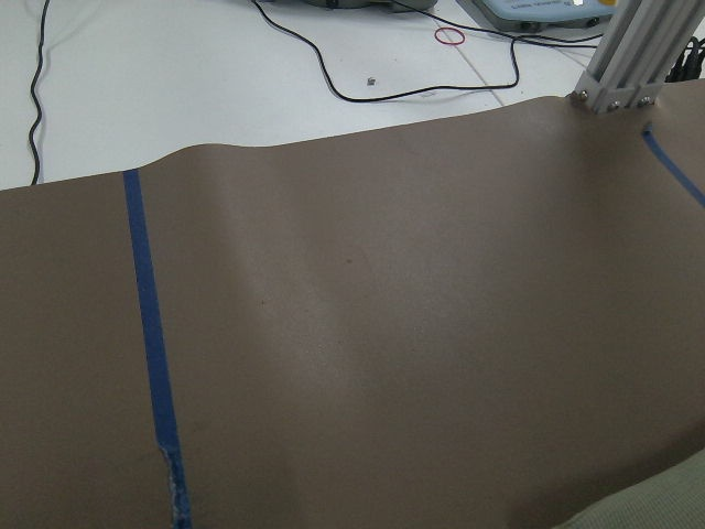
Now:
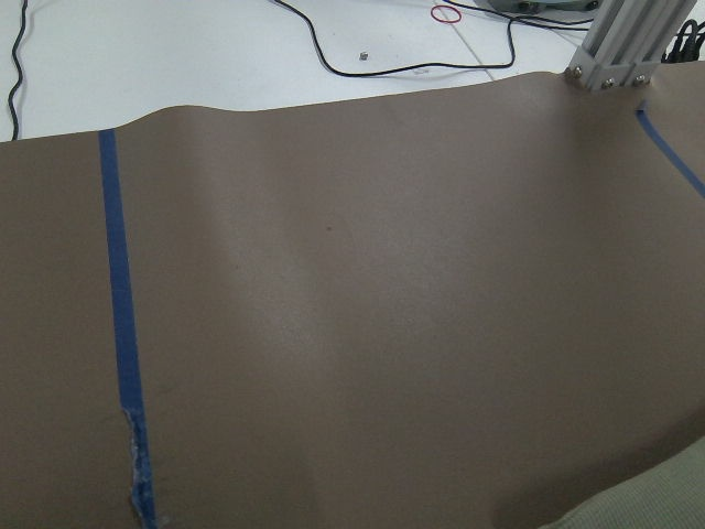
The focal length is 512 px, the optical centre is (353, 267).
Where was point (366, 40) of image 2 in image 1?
[372, 65]
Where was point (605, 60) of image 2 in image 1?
[610, 83]
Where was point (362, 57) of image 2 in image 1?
[370, 83]
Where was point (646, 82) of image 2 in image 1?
[651, 102]
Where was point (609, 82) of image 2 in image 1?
[615, 104]
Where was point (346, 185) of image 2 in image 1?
[363, 217]
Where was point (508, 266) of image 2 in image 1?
[524, 292]
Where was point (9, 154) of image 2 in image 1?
[38, 197]
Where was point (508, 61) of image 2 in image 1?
[512, 81]
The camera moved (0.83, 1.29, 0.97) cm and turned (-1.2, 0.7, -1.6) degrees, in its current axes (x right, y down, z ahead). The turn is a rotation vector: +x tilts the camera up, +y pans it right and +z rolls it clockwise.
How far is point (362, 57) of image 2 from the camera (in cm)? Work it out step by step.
Match in image 1: (370, 83)
Lens distortion: small
Corrected for the turn = (370, 83) rotated by (1.2, -0.7, 1.6) degrees = (369, 71)
Shift in y = 71 - 57 = 14 px
Pixels from centre = 71 - 267 = -196 px
Depth = (focal length * move down - pixels from centre * move ahead) / shift = (512 * 1.29 - (-196) * 0.97) / 14 = (660.48 - (-190.12)) / 14 = 850.6 / 14 = 60.8 cm
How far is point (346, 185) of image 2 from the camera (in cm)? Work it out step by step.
Match in image 1: (363, 217)
Lens distortion: small
Corrected for the turn = (363, 217) rotated by (1.2, -0.7, 1.6) degrees = (358, 206)
Shift in y = 206 - 185 = 21 px
Pixels from centre = 206 - 267 = -61 px
Depth = (focal length * move down - pixels from centre * move ahead) / shift = (512 * 1.29 - (-61) * 0.97) / 21 = (660.48 - (-59.17)) / 21 = 719.65 / 21 = 34.3 cm
